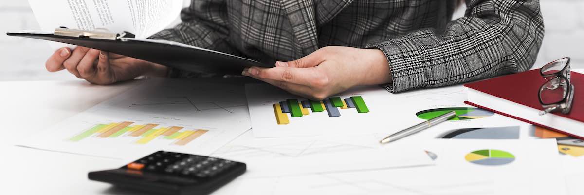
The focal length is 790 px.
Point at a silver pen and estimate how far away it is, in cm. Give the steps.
Location: (418, 127)
Opposite edges: (379, 142), (455, 112)
Span in the image = sqrt((455 - 379)^2 + (142 - 112)^2) = 82 px
Actual span: about 11.0 cm
Distance = focal length * actual span / span in the image = 790 * 11.0 / 82 = 106.0 cm
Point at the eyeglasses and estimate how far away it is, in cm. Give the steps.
Location: (556, 87)
Opposite edges: (554, 111), (558, 59)
Span in the image = sqrt((558 - 554)^2 + (111 - 59)^2) = 52 px
Actual span: about 7.4 cm
Distance = focal length * actual span / span in the image = 790 * 7.4 / 52 = 112.4 cm
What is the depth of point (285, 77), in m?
1.186
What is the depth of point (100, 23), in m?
1.228
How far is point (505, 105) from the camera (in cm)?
113.0
